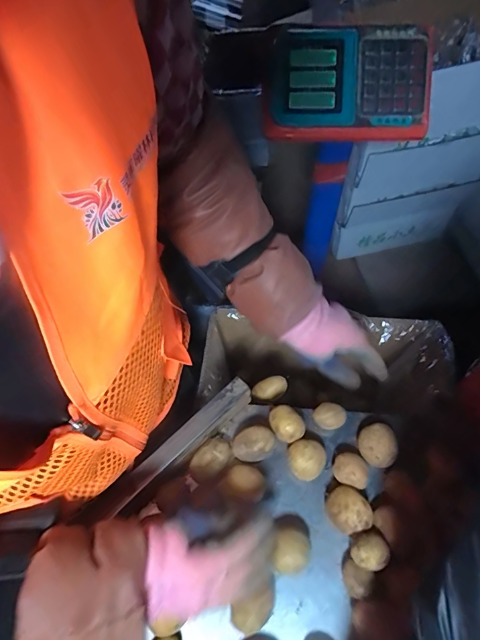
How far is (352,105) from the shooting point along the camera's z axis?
1.803 feet

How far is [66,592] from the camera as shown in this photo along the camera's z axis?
0.904 feet

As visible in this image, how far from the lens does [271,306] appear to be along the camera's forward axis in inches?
17.43

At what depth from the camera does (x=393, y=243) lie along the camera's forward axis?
4.275 ft

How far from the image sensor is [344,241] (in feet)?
4.03

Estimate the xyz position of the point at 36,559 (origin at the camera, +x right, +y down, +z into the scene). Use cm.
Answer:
(-15.6, 18.3, 29.0)

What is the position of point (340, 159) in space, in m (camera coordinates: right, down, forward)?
(0.174, -0.280, 0.658)

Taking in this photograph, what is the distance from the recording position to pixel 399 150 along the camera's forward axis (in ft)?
3.05

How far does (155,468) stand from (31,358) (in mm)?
316

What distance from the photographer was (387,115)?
1.776 feet

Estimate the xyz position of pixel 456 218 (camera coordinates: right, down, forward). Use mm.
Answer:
(699, -329, 1222)

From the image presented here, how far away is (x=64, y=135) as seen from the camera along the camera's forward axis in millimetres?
170

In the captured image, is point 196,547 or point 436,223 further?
point 436,223

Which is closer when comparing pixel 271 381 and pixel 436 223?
pixel 271 381

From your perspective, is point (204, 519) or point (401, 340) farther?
point (401, 340)

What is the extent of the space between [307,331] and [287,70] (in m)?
0.38

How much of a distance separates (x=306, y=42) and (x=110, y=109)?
502 mm

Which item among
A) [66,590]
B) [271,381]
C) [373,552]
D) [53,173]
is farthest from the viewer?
[271,381]

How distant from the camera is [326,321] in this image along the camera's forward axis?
466 mm

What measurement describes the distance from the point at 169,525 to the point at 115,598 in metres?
0.07

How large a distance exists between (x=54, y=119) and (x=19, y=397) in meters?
0.13

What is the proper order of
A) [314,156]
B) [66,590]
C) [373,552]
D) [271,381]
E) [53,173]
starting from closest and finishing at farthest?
[53,173]
[66,590]
[373,552]
[271,381]
[314,156]

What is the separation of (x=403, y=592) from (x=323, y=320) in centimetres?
30.1
